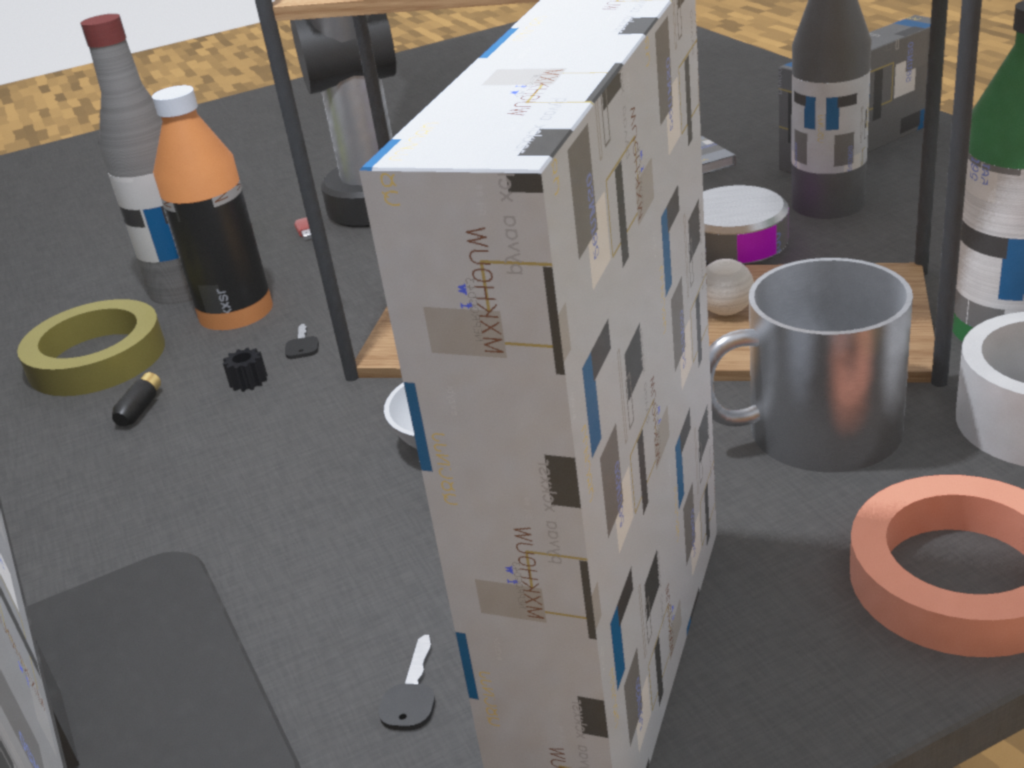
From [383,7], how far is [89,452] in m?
0.36

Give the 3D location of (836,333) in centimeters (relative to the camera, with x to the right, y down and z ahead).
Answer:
(17.6, -2.7, 62.8)

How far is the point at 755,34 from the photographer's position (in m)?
4.04

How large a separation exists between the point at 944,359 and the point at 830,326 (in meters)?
0.07

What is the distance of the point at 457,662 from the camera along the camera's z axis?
1.927 ft

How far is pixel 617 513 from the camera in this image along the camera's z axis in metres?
0.43

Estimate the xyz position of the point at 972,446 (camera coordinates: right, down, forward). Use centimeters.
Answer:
(27.1, 3.7, 68.2)

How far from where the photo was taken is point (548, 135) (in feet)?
1.12

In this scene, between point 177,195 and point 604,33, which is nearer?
point 604,33

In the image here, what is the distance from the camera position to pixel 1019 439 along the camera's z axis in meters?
0.65

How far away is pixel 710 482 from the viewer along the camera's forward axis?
613 mm

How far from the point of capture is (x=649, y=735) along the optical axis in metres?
0.51

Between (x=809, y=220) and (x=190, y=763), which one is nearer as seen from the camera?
(x=190, y=763)

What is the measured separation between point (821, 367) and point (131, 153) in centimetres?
56.4

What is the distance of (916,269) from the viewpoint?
2.789 ft

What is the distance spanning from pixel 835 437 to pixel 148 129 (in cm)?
57.6

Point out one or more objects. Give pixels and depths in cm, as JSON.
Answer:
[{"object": "ball", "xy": [728, 286], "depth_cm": 80.3}, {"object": "plug", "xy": [135, 400], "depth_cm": 81.8}]

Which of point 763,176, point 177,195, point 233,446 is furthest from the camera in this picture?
point 763,176
